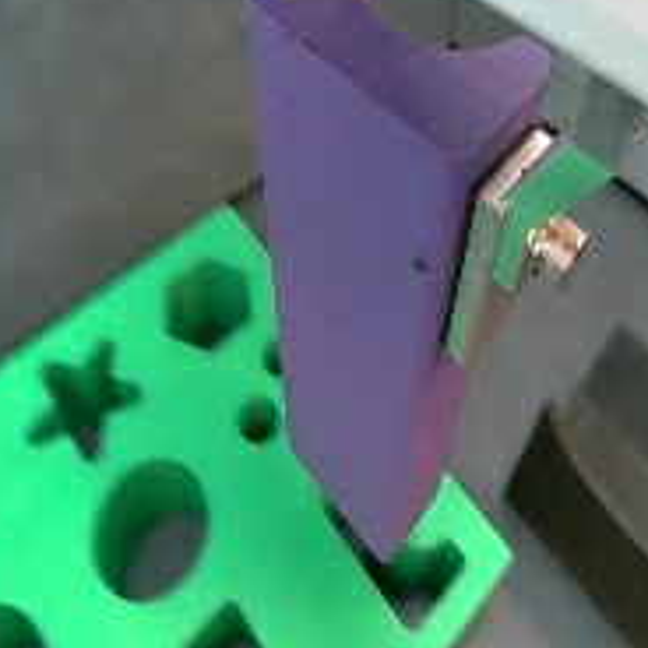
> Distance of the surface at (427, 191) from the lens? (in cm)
Around 10.8 centimetres
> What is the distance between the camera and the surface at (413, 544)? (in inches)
Around 9.9 inches
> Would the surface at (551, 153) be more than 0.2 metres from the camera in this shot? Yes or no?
No
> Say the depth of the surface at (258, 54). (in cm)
Around 12.9 centimetres
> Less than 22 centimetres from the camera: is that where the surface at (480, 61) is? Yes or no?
Yes
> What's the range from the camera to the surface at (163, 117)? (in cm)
Around 39.1 centimetres
